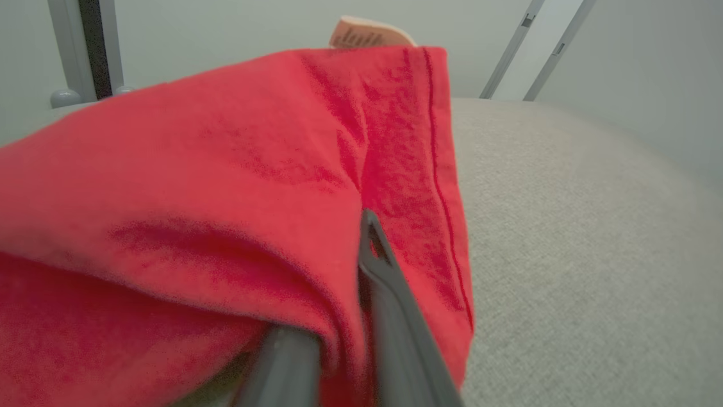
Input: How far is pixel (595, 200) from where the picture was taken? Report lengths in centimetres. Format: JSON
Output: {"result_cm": 32.2}
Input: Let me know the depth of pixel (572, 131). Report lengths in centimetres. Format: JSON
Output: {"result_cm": 51.7}
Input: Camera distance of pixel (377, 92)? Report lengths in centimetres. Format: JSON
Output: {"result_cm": 11.5}
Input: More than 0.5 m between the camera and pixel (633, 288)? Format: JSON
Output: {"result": false}
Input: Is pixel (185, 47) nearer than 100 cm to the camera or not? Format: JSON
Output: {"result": true}
